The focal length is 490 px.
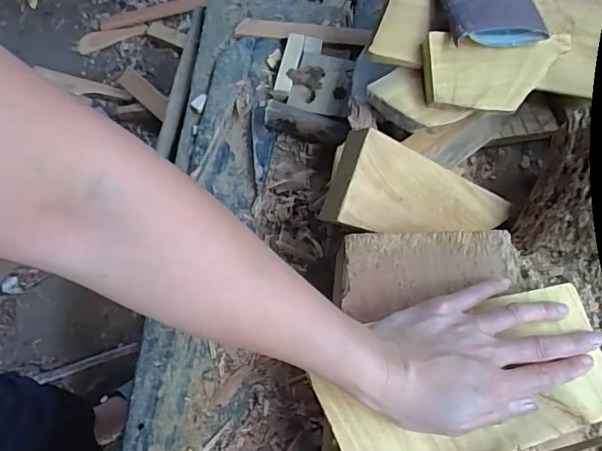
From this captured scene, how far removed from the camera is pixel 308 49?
64.4 cm

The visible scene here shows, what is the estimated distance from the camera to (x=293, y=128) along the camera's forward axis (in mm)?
597

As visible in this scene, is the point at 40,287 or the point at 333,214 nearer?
the point at 333,214

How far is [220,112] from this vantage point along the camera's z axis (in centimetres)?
62.9

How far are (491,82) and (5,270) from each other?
1.126 meters

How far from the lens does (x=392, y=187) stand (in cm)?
47.6

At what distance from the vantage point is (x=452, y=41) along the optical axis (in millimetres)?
511

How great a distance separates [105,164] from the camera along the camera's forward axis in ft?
0.629

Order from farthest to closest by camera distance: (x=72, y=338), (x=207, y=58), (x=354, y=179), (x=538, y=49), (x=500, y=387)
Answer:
(x=72, y=338), (x=207, y=58), (x=538, y=49), (x=354, y=179), (x=500, y=387)

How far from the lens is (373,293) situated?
1.322ft

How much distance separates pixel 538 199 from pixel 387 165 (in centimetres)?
18.1

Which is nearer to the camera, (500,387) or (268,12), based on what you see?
(500,387)

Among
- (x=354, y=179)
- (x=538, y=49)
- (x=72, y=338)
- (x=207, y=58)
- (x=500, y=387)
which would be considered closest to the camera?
(x=500, y=387)

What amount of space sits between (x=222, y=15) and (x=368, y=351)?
572 mm

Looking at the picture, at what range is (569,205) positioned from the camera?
47.7 cm

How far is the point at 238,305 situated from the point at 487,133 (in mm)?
454

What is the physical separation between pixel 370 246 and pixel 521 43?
0.290m

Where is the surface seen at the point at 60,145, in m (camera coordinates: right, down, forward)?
(-0.087, -0.029, 0.175)

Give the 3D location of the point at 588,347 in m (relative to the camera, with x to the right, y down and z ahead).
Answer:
(0.212, 0.090, 0.357)

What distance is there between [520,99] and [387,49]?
0.151 m

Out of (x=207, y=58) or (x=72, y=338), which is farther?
(x=72, y=338)

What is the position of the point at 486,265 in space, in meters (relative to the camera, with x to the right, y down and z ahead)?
(0.157, 0.034, 0.411)

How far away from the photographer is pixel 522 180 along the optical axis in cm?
61.3
